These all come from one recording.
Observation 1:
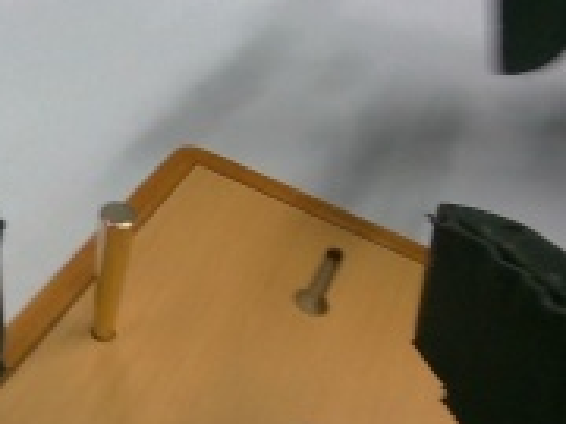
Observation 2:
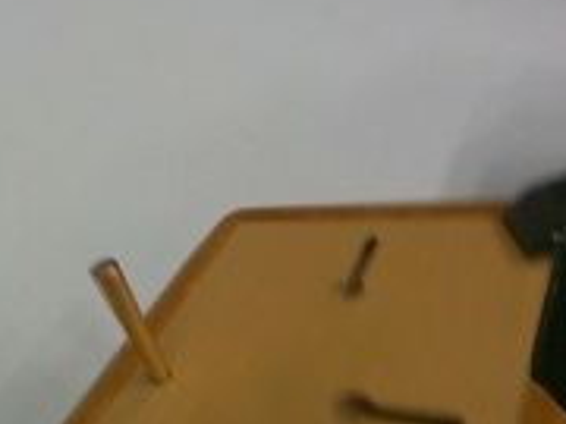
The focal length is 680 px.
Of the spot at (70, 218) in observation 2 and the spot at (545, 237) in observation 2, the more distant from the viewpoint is the spot at (70, 218) in observation 2.
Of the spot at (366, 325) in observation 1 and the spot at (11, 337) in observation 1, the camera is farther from the spot at (366, 325) in observation 1.
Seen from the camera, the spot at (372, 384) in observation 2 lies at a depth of 17 cm.
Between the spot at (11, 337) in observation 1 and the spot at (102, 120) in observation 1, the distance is 13 cm.
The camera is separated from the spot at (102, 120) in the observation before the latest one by 26 cm.
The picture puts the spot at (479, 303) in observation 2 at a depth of 18 cm.
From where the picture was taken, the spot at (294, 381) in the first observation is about 17 cm away.
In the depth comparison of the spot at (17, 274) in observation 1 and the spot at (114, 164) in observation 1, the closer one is the spot at (17, 274) in observation 1.
